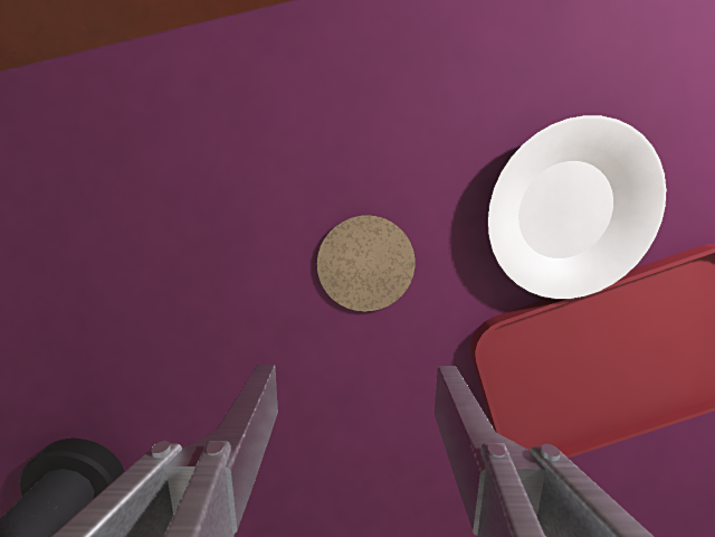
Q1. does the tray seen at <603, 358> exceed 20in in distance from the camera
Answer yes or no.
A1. no

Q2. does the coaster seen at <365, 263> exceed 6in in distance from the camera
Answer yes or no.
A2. yes

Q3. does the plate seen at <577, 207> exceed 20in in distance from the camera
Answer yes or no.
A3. no

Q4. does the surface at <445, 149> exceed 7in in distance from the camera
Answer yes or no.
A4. yes

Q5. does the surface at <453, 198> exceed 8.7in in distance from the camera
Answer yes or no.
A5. yes

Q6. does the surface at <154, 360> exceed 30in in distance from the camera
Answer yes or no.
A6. no

